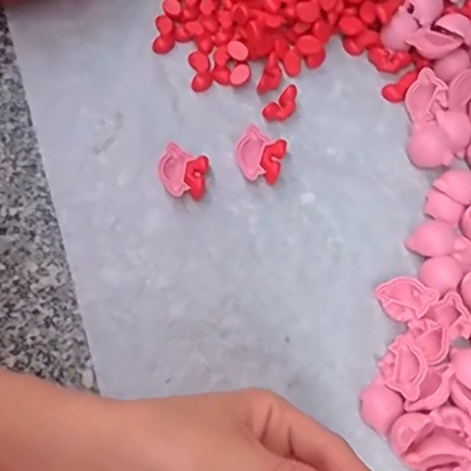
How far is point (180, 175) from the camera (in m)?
0.383
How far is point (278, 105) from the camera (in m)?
0.400
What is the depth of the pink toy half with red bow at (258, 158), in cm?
39.4
